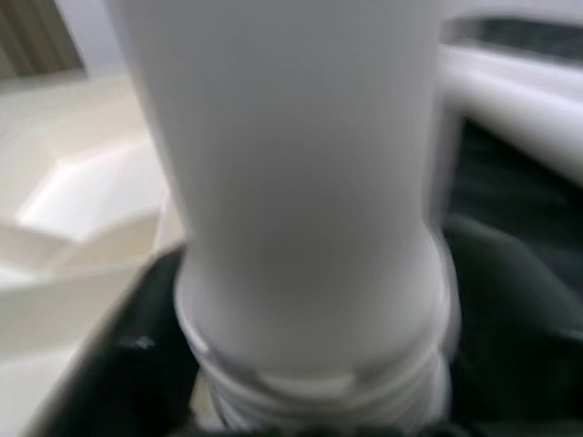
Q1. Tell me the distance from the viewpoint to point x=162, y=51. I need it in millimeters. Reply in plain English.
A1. Approximately 49 millimeters.

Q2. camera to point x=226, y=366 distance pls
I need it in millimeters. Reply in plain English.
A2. 61 millimeters, roughly.

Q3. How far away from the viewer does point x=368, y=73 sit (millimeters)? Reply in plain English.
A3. I'd estimate 47 millimeters.

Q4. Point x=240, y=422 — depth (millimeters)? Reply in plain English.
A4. Estimated at 63 millimeters.

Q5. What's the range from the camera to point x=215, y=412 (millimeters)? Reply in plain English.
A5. That's 63 millimeters.

